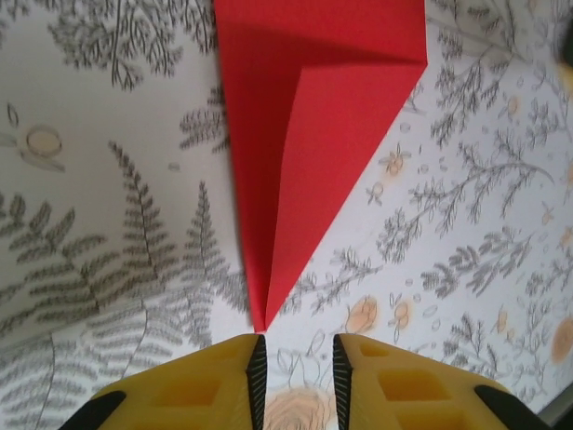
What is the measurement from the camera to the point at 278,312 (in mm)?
141

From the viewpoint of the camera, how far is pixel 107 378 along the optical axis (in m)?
0.112

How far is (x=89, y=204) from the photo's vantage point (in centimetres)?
10.2

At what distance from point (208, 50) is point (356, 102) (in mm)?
59

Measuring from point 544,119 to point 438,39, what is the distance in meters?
0.110

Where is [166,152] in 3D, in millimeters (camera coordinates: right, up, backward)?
(-36, 19, -111)

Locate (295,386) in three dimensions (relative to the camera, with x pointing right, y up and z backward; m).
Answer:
(0.004, -0.072, -0.151)

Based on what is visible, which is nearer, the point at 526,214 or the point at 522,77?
the point at 522,77

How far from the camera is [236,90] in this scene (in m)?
0.117

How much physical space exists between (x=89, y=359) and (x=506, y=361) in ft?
0.842

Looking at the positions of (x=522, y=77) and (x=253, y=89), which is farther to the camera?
(x=522, y=77)

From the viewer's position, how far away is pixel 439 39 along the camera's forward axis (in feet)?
0.531

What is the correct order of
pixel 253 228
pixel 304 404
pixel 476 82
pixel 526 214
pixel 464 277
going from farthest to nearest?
pixel 526 214
pixel 464 277
pixel 476 82
pixel 304 404
pixel 253 228

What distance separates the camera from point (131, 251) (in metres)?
0.110

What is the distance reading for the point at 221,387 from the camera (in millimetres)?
66

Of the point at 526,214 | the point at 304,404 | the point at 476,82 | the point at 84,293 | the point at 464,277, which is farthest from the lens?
the point at 526,214

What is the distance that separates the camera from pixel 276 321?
141 mm

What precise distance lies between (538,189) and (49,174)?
26.1 cm

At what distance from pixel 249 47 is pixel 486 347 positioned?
0.739ft

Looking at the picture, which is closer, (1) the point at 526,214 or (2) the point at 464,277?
(2) the point at 464,277

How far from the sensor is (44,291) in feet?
0.328

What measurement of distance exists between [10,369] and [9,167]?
5.5 centimetres

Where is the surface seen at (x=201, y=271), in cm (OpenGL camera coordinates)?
(-2.9, -1.9, -12.2)
